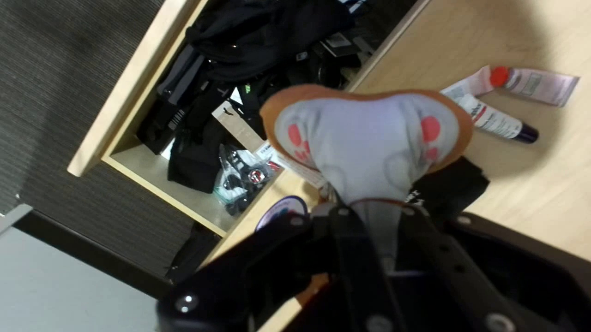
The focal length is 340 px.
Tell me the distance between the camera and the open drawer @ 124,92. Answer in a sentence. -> The camera sees the open drawer @ 124,92 at a depth of 42.8 cm.
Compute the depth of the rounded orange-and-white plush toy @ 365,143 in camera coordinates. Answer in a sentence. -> From where the picture was taken, the rounded orange-and-white plush toy @ 365,143 is about 14.3 cm away.
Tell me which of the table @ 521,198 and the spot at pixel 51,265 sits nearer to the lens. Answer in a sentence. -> Of the table @ 521,198 and the spot at pixel 51,265, the shallower in depth is the table @ 521,198.
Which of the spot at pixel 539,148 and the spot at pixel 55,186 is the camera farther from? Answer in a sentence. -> Depth comparison of the spot at pixel 539,148 and the spot at pixel 55,186: the farther is the spot at pixel 55,186.
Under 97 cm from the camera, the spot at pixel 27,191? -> No.
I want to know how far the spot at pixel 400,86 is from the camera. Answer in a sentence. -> The z-distance from the camera to the spot at pixel 400,86 is 31.6 cm.
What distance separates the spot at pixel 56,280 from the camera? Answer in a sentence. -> The spot at pixel 56,280 is at a depth of 115.5 cm.
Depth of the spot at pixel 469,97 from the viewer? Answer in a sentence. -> From where the picture was taken, the spot at pixel 469,97 is about 30.8 cm away.
